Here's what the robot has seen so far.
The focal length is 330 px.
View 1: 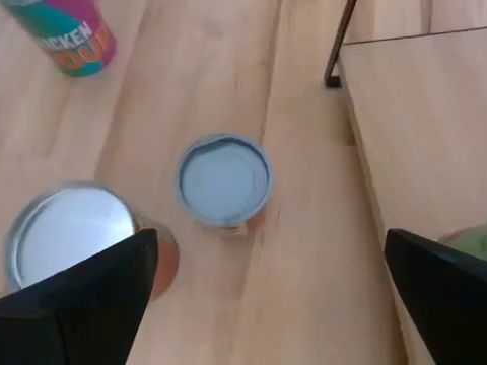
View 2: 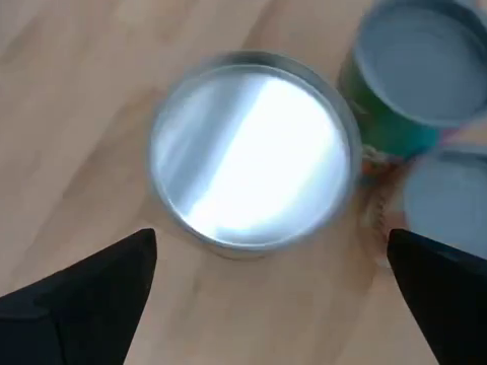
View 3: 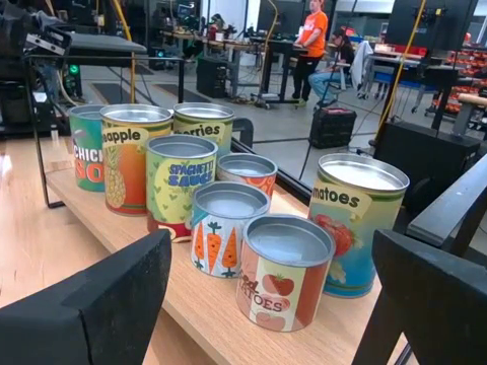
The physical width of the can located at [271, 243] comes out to 6 centimeters.
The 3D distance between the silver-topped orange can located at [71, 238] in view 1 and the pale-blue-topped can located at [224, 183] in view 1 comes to 10 centimeters.
